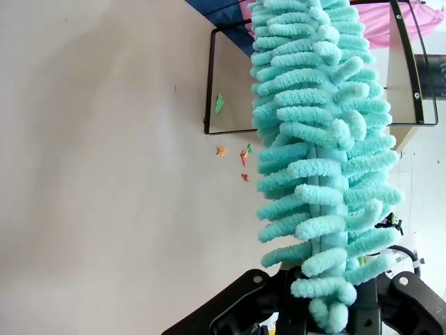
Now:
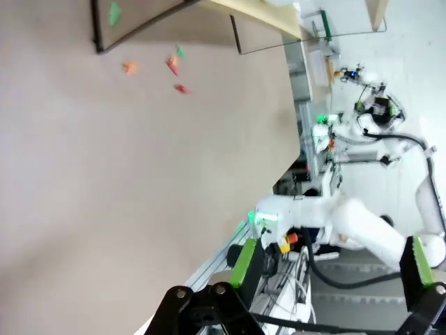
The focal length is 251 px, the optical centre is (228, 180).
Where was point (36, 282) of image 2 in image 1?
[98, 312]
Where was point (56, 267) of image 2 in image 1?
[113, 306]
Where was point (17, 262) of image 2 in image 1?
[91, 292]
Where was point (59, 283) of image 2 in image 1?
[112, 319]
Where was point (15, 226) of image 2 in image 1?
[96, 266]
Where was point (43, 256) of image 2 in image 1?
[107, 295]
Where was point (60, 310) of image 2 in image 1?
out of view
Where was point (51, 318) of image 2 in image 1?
out of view
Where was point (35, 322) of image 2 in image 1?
out of view
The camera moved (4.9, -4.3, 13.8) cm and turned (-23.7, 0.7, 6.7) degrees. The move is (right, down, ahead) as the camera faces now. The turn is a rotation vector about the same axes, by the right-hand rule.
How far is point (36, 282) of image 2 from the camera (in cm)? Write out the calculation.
Same point in image 1: (98, 312)
Lens distortion: too large to triangulate
Depth by eye ~ 22.1 cm
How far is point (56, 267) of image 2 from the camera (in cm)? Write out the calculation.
Same point in image 1: (113, 306)
Lens distortion: too large to triangulate
Depth by eye ~ 26.0 cm
